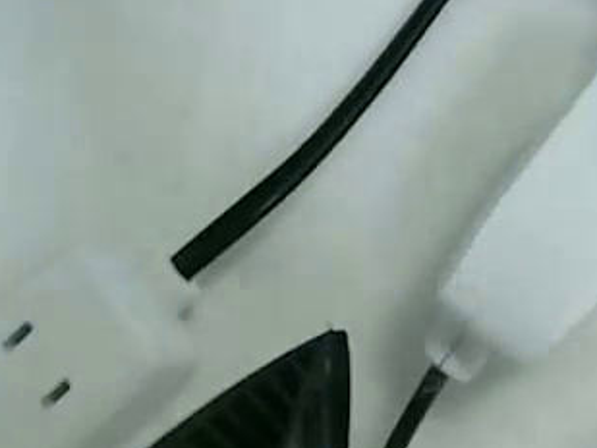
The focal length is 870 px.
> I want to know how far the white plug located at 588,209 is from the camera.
Somewhere near 0.121 m.
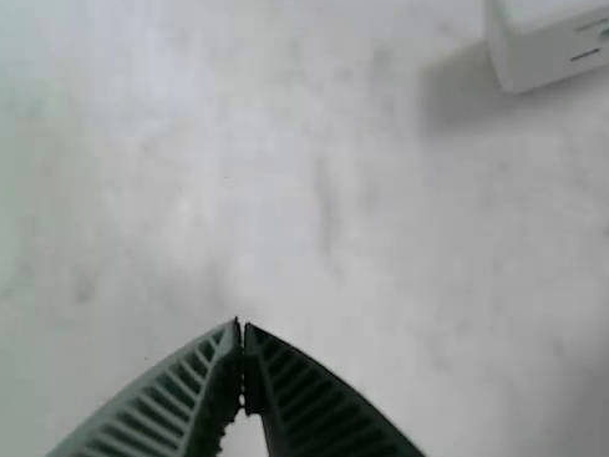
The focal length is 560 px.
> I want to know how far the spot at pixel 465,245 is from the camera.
Somewhere near 0.151 m.
